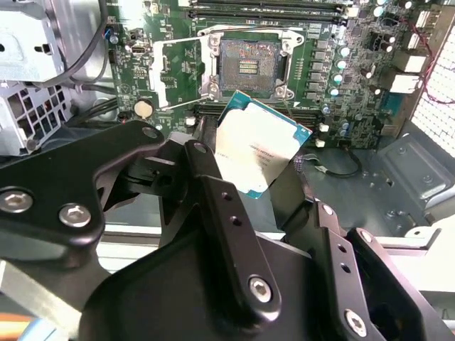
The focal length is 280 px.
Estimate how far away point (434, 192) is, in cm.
21.5
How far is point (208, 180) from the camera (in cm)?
9.0
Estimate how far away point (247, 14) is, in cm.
25.8
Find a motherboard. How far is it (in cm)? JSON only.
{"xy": [334, 64], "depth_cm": 28.2}
